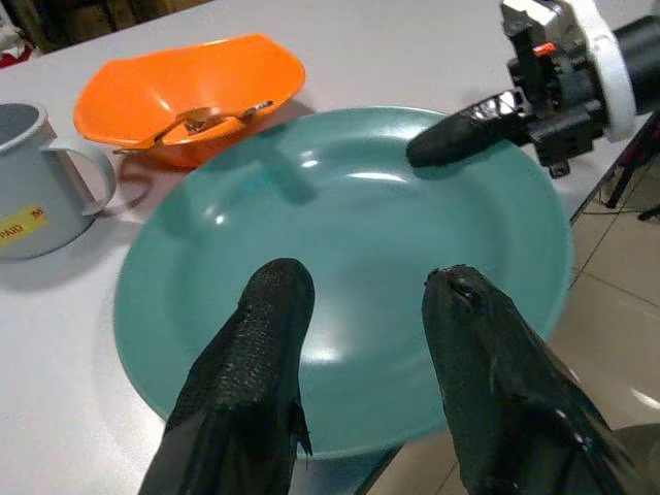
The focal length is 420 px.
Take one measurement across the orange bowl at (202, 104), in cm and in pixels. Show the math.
Real size ≈ 15.7 cm
Edge pixels: (76, 128), (301, 86)
Apparent size = √((301 − 76)² + (128 − 86)²) = 229 px
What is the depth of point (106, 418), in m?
0.19
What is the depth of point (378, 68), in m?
0.43
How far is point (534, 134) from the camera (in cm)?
22.5
